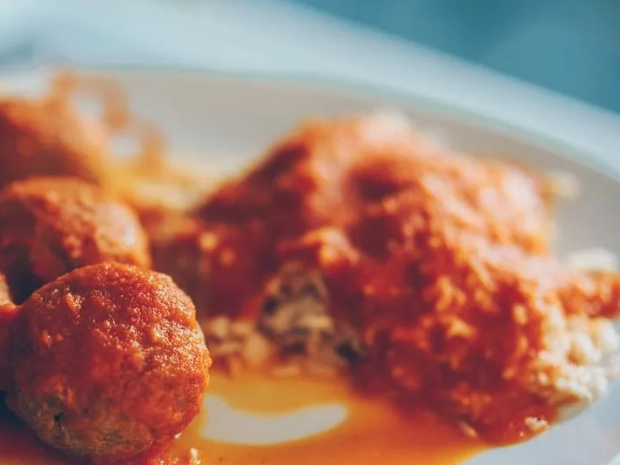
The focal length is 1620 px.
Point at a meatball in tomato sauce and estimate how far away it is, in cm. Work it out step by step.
Location: (108, 363)
Edge pixels: (37, 434), (182, 292)
Span in pixels = √((182 − 37)² + (434 − 292)²) = 203 px
True span ≈ 4.7 cm
Depth = focal length × true span / span in pixels = 1620 × 4.7 / 203 = 37.5 cm
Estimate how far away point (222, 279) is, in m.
0.46
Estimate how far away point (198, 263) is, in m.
0.46
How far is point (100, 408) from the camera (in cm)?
36.6
